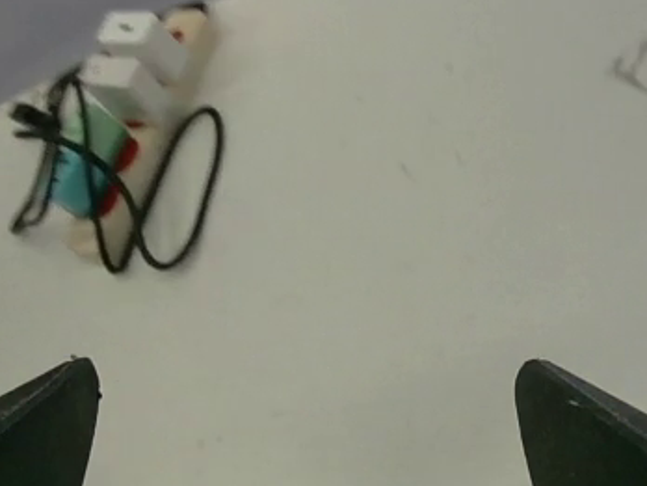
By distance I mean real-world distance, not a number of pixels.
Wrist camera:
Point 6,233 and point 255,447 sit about 0.354 m from each other.
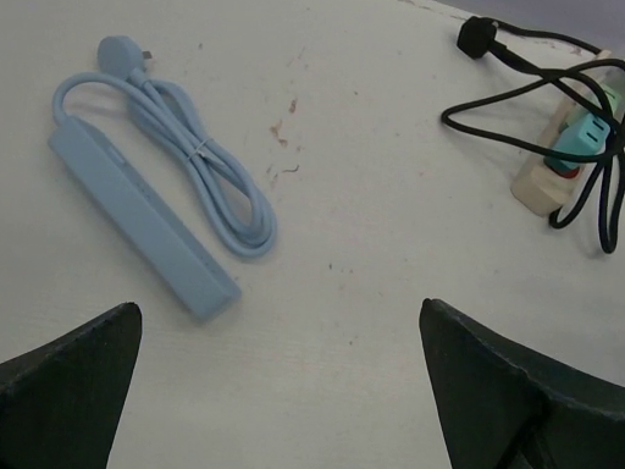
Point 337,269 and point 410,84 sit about 0.221 m from each other.
